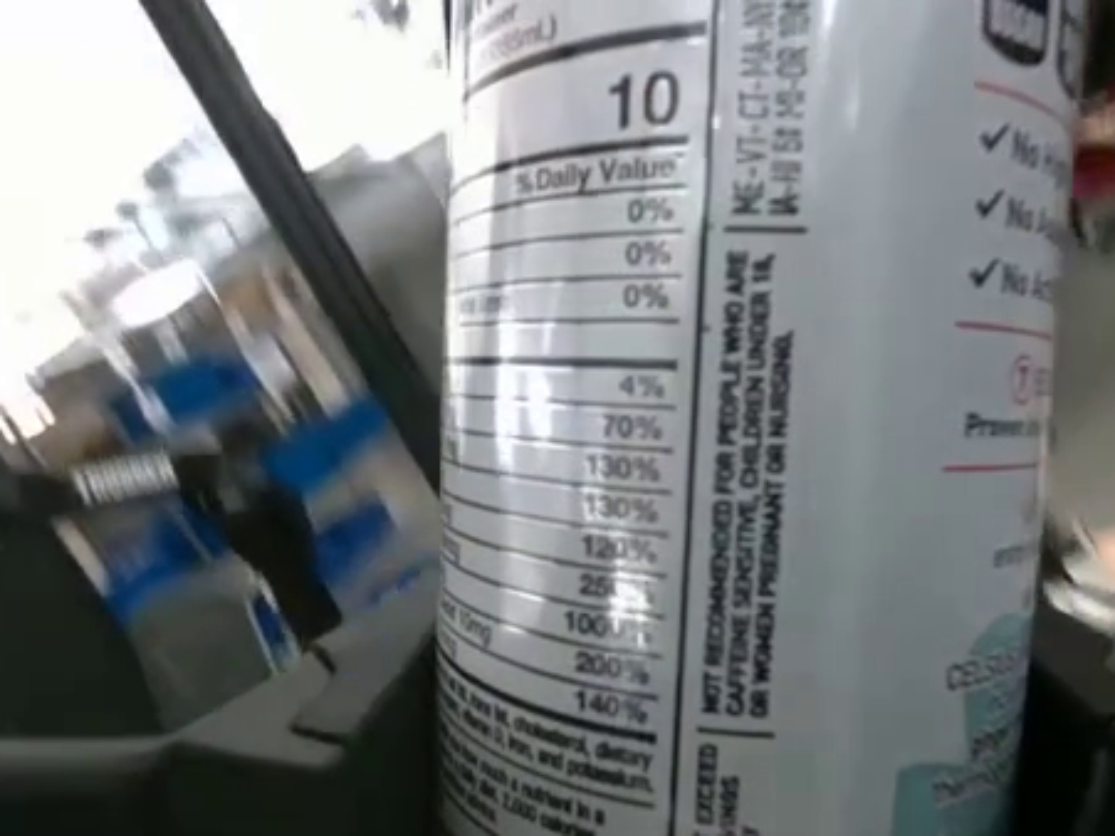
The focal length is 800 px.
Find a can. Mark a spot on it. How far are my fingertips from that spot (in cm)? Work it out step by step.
Where the fingertips would meet: pixel (658, 586), depth ~ 10.9 cm
Can: pixel (762, 174), depth ~ 5.6 cm
Ahead = object depth - fingertip depth = 5.6 - 10.9 = -5.3 cm
Right of the fingertips ~ 0.2 cm
Down from the fingertips ~ -3.8 cm
Distance = sqrt(ahead**2 + right**2 + down**2) = sqrt((-5.3)**2 + 0.2**2 + (-3.8)**2) = 6.5 cm
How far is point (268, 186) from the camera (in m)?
0.60
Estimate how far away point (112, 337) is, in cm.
334.4
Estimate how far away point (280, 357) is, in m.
3.96
